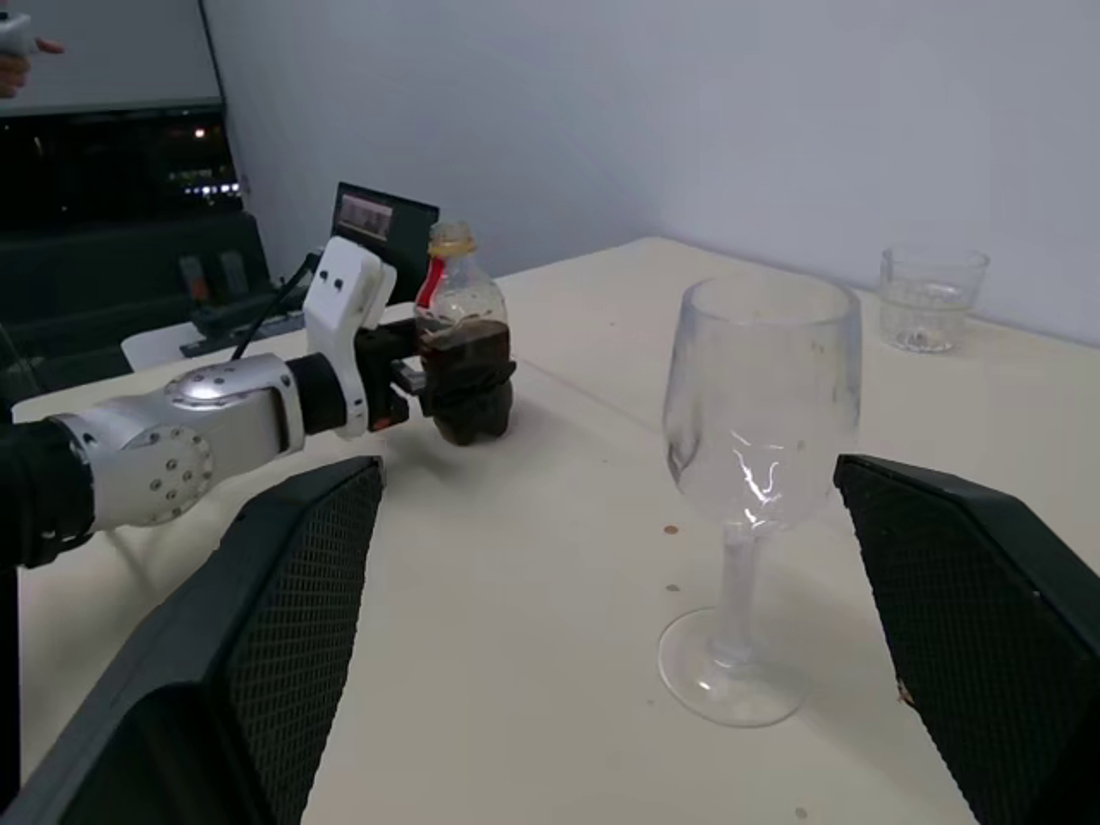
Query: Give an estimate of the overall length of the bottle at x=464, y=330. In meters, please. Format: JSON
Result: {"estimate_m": 0.149}
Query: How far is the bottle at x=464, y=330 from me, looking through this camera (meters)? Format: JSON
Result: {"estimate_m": 0.437}
